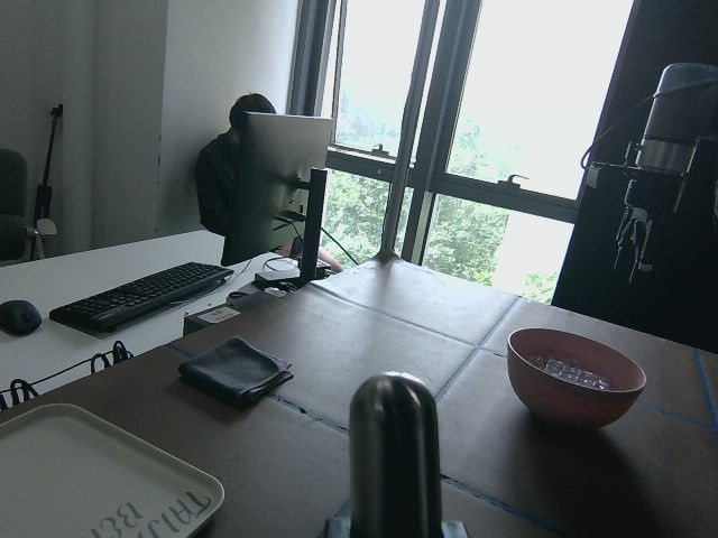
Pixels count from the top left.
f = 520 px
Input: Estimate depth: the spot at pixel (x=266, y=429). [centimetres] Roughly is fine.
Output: 66cm
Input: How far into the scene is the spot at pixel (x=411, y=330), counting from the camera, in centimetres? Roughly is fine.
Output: 103cm
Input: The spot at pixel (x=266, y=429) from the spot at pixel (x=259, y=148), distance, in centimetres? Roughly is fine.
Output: 66cm
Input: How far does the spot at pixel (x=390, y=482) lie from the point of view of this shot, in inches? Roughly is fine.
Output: 5in
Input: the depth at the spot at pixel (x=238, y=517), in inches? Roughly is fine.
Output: 20in
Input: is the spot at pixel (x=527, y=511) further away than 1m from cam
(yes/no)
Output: No
